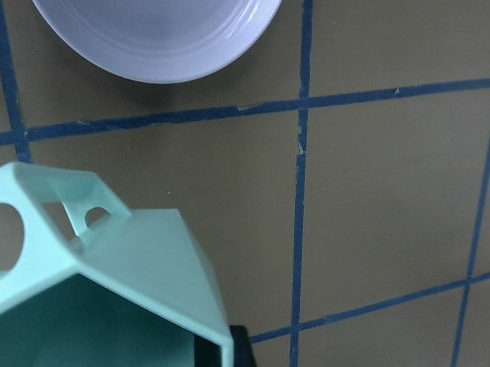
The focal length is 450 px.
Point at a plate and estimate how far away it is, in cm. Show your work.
Location: (156, 19)
Edge pixels: (45, 19), (271, 19)
Span in pixels = 271 - 45 = 226 px
True span: about 16.4 cm
Depth = focal length * true span / span in pixels = 450 * 16.4 / 226 = 32.7 cm
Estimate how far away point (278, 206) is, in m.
0.432
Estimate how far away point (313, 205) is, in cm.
44.4
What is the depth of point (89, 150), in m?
0.357
